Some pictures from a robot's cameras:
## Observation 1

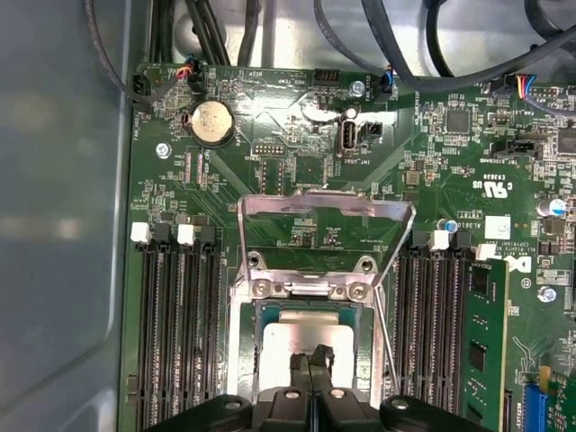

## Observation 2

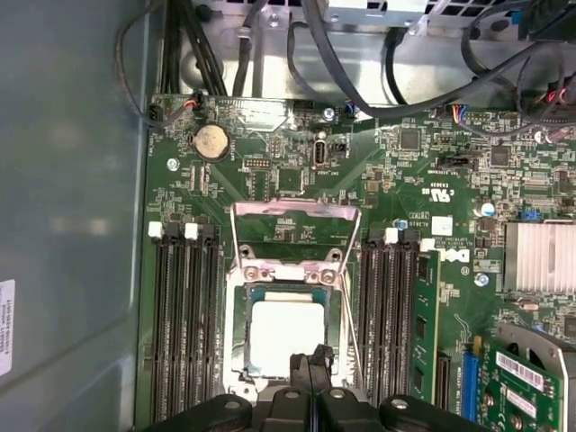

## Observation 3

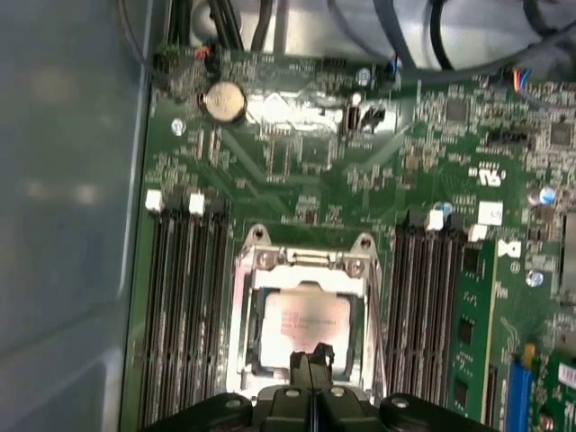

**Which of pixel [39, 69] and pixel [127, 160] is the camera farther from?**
pixel [127, 160]

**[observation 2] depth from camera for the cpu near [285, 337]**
21.2 centimetres

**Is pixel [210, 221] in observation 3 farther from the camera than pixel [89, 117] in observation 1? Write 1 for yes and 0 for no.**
1

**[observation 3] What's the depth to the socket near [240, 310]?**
18.4 centimetres

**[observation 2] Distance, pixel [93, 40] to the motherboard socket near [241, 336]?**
17.3 centimetres

